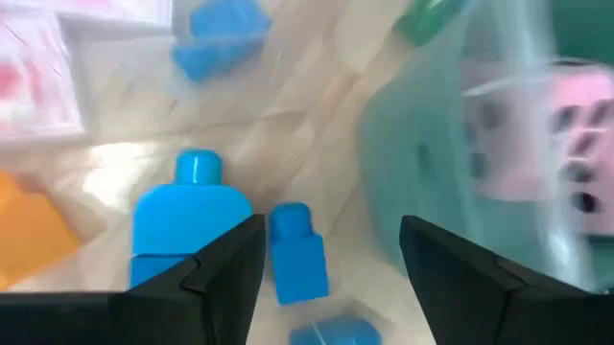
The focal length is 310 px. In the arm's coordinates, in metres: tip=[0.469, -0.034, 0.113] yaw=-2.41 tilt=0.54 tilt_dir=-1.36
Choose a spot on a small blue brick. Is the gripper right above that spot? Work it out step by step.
Small blue brick: at (297, 255)
Going straight down, the gripper lands at: (288, 221)
Offset right in the picture ~ 0.005 m
Offset up in the picture ~ -0.020 m
Picture right, in the arm's axes = (cos(yaw), sin(yaw)) = (cos(-2.41), sin(-2.41)) = (-0.744, -0.668)
Picture up, in the arm's axes = (-sin(yaw), cos(yaw)) = (0.668, -0.744)
Move = offset right * picture right + offset up * picture up = 0.005 * (-0.744, -0.668) + (-0.020) * (0.668, -0.744) = (-0.017, 0.012) m
New position = tip + move = (0.469, -0.034) + (-0.017, 0.012) = (0.452, -0.022) m
Distance to move = sqrt((-0.017)**2 + 0.012**2) = 0.021 m
Lined up (within 0.02 m)? 0.021 >= 0.02, so no
